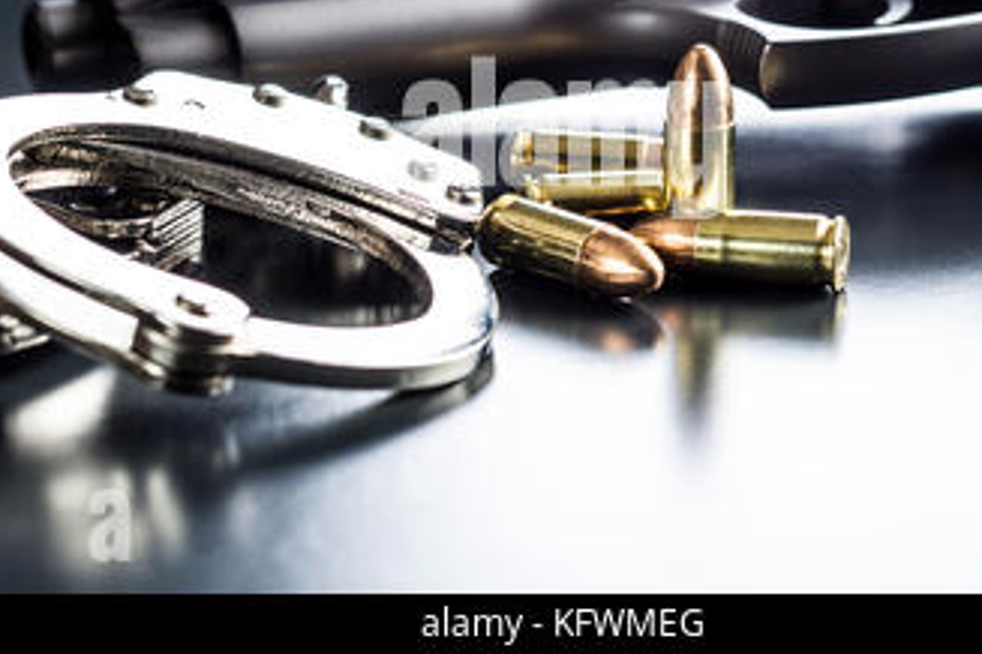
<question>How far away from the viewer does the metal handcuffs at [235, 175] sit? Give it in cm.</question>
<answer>41.7 centimeters</answer>
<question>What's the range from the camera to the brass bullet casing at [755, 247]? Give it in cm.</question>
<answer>42.5 centimeters</answer>
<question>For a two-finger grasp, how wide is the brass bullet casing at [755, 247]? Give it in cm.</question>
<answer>0.9 centimeters</answer>
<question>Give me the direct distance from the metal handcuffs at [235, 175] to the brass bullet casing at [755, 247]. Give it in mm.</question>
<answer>68 millimeters</answer>
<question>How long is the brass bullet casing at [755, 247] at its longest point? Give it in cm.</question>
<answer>2.9 centimeters</answer>
